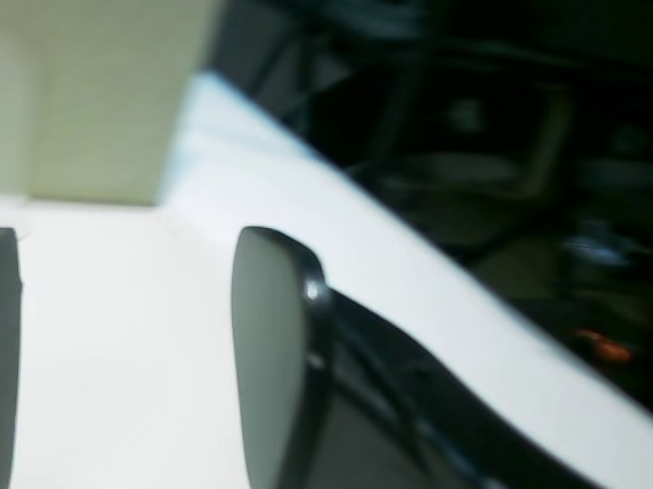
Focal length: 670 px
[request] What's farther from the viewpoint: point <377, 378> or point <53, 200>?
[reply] point <53, 200>
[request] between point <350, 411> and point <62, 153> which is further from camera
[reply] point <62, 153>
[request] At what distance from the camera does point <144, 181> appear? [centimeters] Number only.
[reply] 38.9
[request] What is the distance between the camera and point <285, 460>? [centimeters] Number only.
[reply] 8.8
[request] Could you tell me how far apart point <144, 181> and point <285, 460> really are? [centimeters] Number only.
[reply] 32.5
